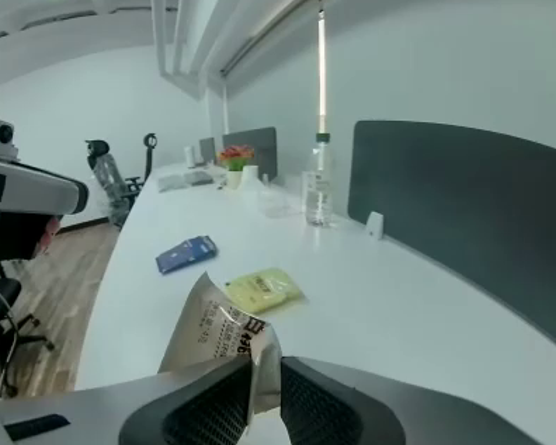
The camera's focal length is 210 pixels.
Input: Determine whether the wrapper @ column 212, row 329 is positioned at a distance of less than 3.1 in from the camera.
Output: nope
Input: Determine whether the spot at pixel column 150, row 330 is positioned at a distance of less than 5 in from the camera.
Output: nope
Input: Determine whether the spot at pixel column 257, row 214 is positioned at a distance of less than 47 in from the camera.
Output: yep
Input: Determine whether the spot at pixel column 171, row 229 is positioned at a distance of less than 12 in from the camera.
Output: nope
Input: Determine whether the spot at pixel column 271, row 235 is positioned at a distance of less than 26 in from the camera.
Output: yep
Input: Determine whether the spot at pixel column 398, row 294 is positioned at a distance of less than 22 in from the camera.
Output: yep
